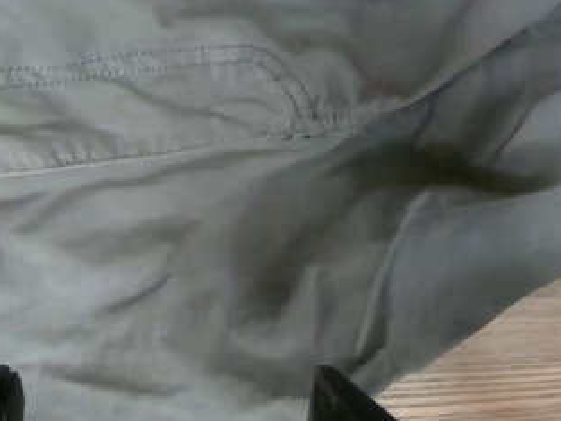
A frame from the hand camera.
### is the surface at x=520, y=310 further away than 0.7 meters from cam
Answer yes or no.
No.

